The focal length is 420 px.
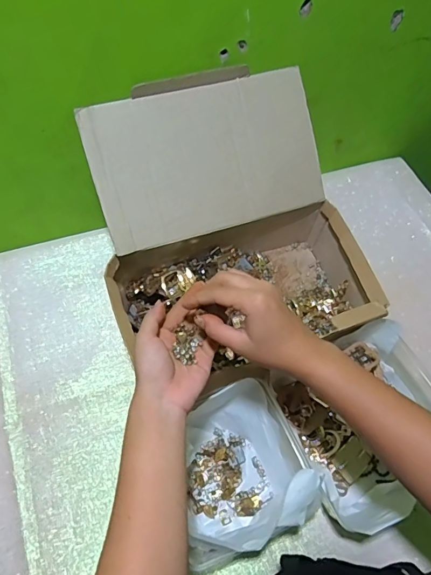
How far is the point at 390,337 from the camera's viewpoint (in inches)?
22.06

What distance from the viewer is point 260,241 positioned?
69.5cm

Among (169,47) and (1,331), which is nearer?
(169,47)

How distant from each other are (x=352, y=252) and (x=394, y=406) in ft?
0.928

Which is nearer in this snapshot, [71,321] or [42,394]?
[42,394]

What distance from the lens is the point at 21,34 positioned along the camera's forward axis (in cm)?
46.3

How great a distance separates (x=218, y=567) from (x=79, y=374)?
294mm

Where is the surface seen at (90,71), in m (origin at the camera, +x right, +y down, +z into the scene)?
(-0.153, -0.263, 0.510)

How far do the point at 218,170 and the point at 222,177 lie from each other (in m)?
0.011

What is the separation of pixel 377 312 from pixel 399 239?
24.5 centimetres

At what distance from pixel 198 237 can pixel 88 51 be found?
0.856 ft

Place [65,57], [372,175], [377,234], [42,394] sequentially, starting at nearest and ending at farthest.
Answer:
[65,57], [42,394], [377,234], [372,175]

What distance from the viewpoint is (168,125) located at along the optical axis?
1.843 ft

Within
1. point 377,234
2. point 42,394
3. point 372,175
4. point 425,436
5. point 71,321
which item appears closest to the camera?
point 425,436

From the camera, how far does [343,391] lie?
35.5 centimetres

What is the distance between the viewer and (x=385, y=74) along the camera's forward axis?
682 mm

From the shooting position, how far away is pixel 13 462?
1.691 feet

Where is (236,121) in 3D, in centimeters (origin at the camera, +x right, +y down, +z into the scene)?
(2.9, -23.1, 58.0)

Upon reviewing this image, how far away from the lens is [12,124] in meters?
0.523

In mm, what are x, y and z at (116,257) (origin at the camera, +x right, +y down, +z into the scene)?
(-131, -40, 555)

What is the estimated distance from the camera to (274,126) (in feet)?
1.933

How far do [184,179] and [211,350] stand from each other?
26.9 centimetres

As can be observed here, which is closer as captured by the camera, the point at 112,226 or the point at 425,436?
the point at 425,436
